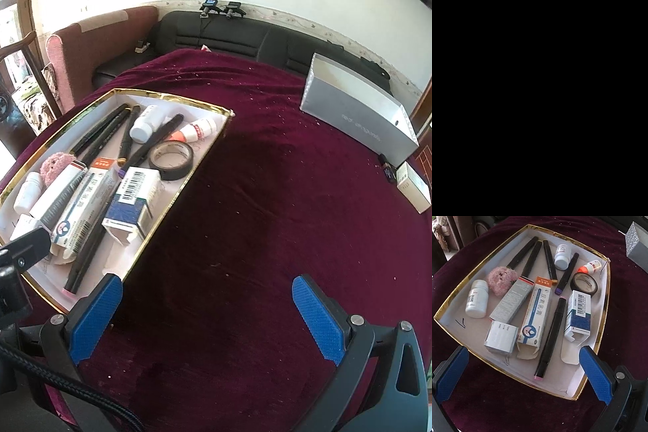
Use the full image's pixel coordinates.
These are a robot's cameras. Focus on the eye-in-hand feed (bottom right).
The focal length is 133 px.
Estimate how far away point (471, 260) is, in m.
0.262
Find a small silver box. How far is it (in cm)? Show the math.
Position in the image: (501, 339)
Endpoints: (487, 334), (515, 343)
Size in pixels = √((515 − 487)² + (343 − 334)²) = 29 px
True size ≈ 3.5 cm
Depth = focal length × true size / size in pixels = 133 × 3.5 / 29 = 16.1 cm
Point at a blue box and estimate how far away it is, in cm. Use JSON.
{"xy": [579, 315], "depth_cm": 18.6}
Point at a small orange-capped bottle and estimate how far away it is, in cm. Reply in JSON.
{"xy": [590, 266], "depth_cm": 25.5}
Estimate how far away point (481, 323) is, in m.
0.205
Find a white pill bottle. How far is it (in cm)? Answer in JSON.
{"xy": [476, 299], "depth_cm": 19.5}
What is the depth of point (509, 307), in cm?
19.4
